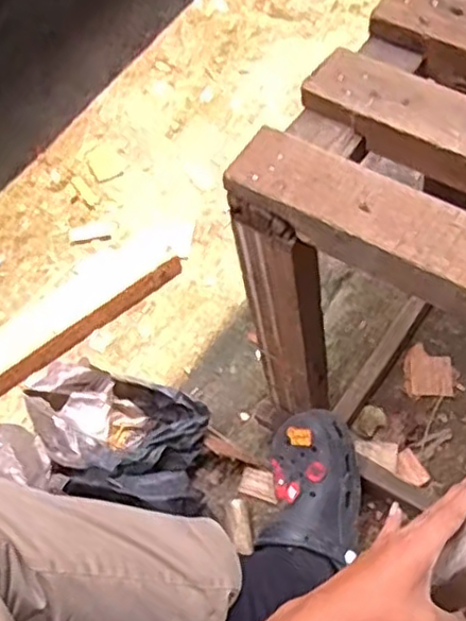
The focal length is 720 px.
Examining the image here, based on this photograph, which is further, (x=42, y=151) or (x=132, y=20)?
(x=132, y=20)

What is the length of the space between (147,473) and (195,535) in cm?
15.5

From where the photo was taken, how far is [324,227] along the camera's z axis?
518 millimetres

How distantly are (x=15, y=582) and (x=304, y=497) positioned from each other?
302mm

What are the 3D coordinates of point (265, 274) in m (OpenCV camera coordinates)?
(0.029, -0.029, 0.612)

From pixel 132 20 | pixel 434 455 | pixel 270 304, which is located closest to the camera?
pixel 270 304

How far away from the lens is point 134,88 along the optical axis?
1283 millimetres

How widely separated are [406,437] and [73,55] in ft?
2.961

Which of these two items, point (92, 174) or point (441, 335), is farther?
point (92, 174)

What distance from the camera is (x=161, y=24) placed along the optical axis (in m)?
1.378

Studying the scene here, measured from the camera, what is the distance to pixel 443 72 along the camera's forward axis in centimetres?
62.2

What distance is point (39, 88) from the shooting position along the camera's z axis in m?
1.287

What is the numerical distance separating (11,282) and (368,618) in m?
0.787

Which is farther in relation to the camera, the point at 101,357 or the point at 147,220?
the point at 147,220

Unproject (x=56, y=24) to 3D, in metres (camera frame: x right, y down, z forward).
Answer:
(-0.310, -0.503, 1.404)

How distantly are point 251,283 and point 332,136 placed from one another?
0.465 ft

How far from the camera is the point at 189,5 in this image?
4.560 ft

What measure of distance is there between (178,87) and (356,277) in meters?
0.483

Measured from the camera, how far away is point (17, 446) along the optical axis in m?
0.762

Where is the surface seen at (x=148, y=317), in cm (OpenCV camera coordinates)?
(-11.7, 1.4, 102.3)

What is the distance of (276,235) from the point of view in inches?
22.01

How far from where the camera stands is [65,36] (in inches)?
54.10

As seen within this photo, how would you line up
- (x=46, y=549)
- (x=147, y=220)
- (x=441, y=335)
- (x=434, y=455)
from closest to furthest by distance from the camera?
1. (x=46, y=549)
2. (x=434, y=455)
3. (x=441, y=335)
4. (x=147, y=220)
